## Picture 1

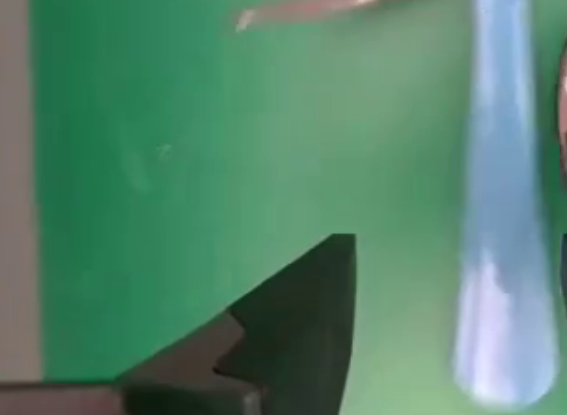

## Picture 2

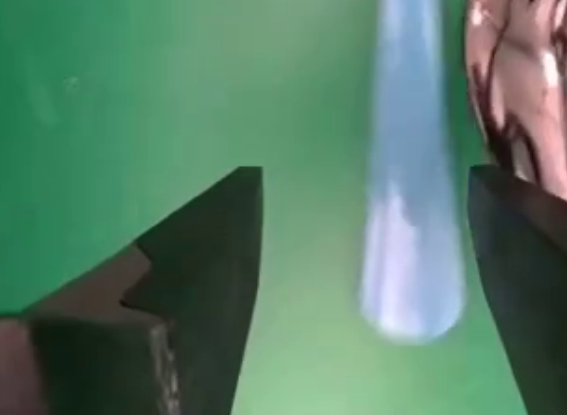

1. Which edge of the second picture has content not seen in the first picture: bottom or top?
bottom
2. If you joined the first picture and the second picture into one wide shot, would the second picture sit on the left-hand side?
no
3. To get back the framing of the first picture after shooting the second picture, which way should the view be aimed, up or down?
up
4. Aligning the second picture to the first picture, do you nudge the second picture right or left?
right
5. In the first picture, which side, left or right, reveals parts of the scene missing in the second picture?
left
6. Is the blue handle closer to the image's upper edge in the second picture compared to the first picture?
yes
